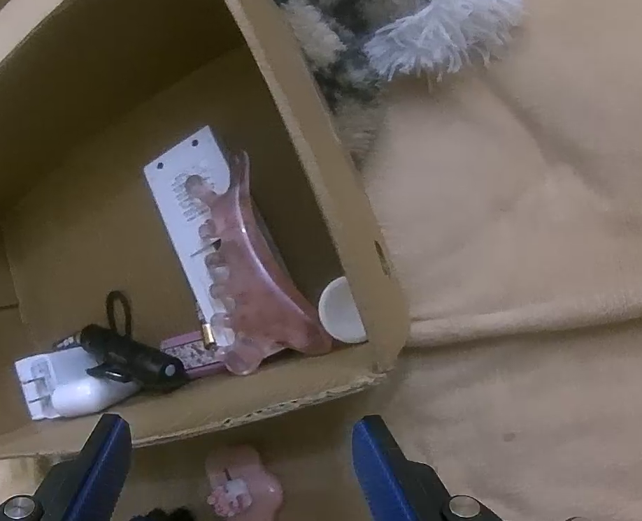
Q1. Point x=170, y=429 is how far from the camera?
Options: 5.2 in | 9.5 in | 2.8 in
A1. 5.2 in

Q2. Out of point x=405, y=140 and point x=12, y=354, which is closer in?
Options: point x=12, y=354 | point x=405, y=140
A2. point x=405, y=140

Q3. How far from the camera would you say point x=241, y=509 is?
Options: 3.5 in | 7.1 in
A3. 7.1 in

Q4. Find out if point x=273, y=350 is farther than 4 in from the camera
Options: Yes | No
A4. Yes

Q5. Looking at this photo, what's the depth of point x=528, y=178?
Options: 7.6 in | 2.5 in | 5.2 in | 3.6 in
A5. 7.6 in

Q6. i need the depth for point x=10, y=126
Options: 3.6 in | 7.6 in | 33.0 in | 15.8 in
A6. 7.6 in

